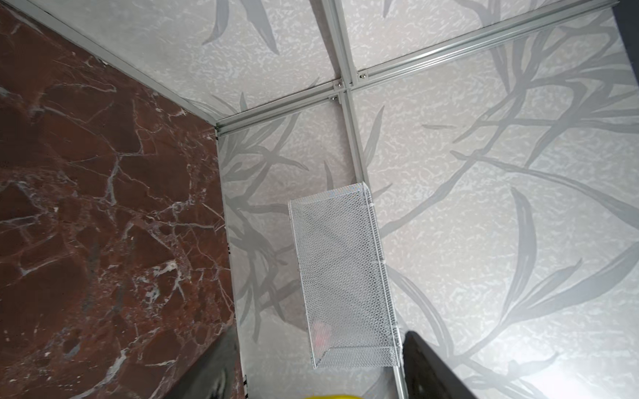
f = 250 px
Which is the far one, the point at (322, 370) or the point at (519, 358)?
the point at (322, 370)
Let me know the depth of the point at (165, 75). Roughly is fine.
around 529 mm
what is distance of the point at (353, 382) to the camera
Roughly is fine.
around 594 mm
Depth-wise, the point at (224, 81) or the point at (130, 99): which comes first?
the point at (130, 99)
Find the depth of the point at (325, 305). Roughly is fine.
around 605 mm
